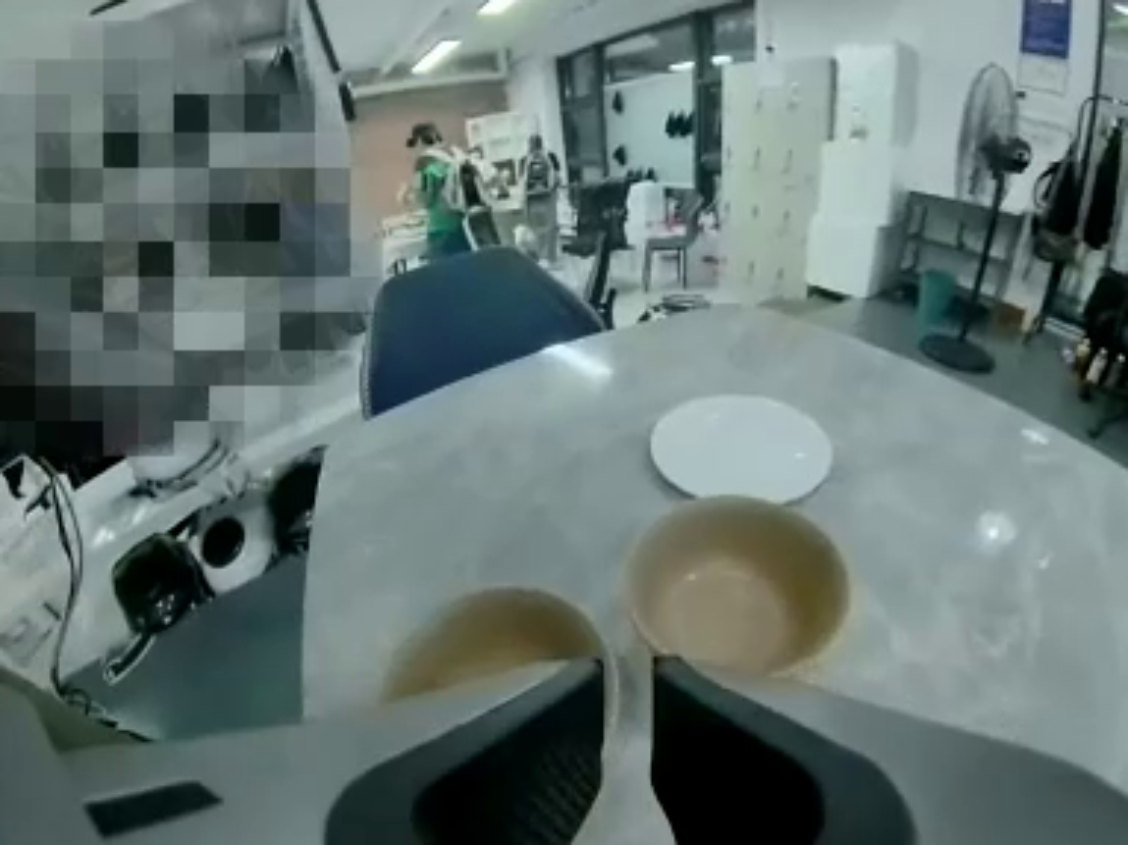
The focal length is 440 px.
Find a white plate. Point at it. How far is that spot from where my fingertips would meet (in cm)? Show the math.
Where the fingertips would meet: pixel (598, 655), depth ≈ 10.7 cm
White plate: pixel (743, 448), depth ≈ 37.3 cm
Ahead = object depth − fingertip depth = 37.3 − 10.7 = 26.6 cm
Right of the fingertips ≈ 10.7 cm
Down from the fingertips ≈ -5.0 cm
Distance = √(ahead² + right² + down²) = √(26.6² + 10.7² + (-5.0)²) = 29.1 cm
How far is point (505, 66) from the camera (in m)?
4.635
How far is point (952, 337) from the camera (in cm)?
210.8
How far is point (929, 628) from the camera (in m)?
0.230
